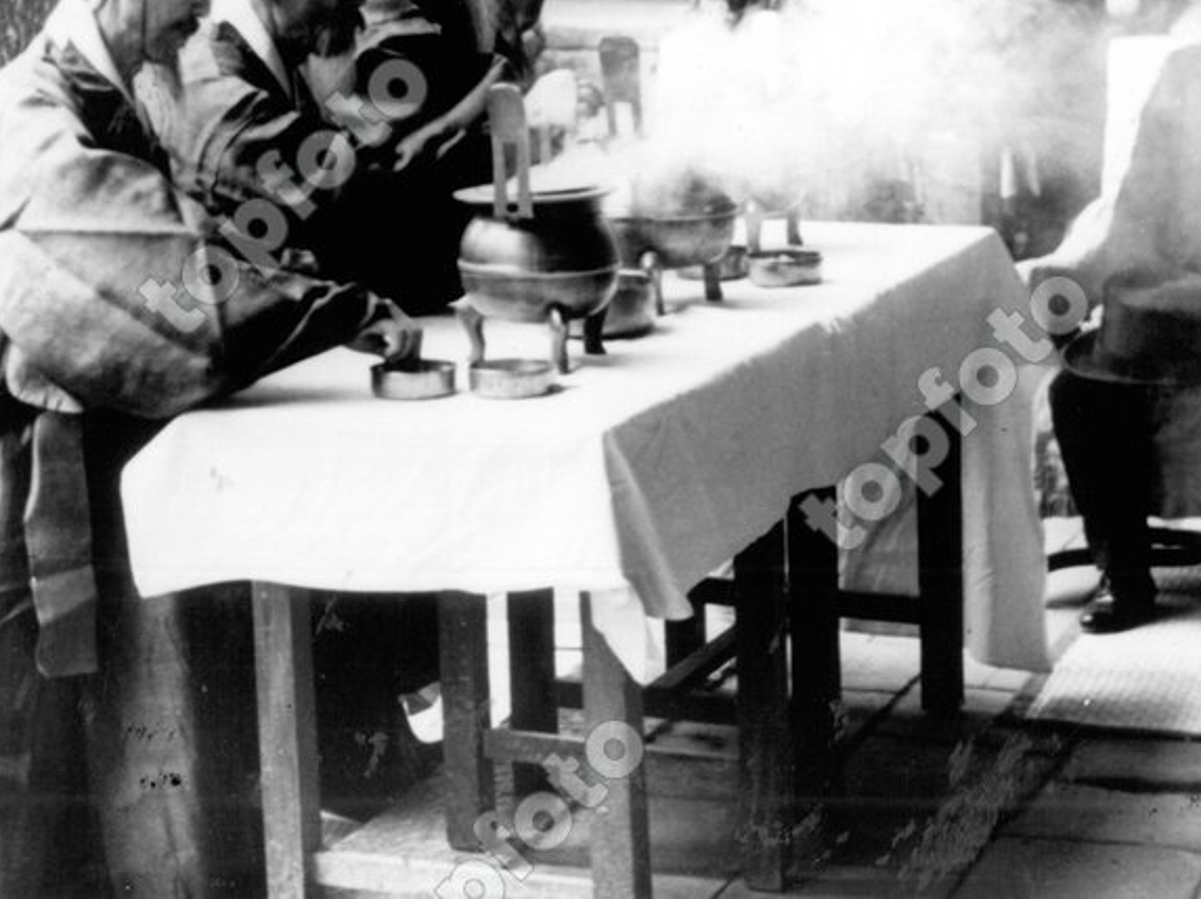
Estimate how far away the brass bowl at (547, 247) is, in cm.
391.4
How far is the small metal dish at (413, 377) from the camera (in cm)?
379.5
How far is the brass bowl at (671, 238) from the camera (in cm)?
445.7
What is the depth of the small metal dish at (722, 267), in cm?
483.2
